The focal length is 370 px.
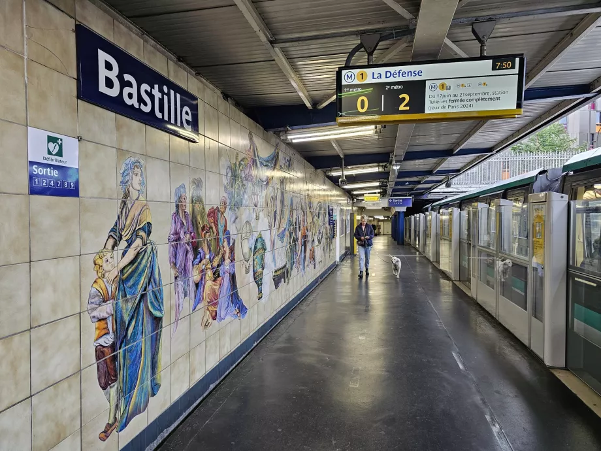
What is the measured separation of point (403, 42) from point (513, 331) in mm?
4578

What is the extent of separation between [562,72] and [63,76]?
4910 millimetres

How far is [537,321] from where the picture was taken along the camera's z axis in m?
4.73

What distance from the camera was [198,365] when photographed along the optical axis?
11.7ft

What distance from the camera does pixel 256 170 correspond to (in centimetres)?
520

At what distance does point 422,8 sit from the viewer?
2.61 m

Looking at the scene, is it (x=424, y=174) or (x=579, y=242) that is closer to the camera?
(x=579, y=242)

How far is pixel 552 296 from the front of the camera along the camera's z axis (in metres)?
4.39

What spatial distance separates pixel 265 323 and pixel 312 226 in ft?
13.6

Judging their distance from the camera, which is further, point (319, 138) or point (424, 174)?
point (424, 174)

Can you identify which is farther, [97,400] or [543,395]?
[543,395]

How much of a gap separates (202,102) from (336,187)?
1070 cm

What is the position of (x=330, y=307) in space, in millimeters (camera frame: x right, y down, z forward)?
(603, 1627, 7289)

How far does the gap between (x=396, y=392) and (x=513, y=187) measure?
16.4 feet

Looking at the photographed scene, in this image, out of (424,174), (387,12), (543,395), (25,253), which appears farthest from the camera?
(424,174)

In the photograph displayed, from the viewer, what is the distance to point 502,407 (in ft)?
11.3

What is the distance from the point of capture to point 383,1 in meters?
2.74

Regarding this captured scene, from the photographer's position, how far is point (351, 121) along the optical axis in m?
3.28

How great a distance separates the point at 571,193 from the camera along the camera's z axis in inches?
189

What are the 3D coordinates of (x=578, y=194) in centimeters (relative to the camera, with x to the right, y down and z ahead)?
(351, -39, 464)

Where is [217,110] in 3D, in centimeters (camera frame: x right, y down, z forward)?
(-91, -125, 400)

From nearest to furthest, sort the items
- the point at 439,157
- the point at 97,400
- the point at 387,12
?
the point at 97,400 → the point at 387,12 → the point at 439,157

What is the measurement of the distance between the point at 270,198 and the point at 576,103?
4.49 metres
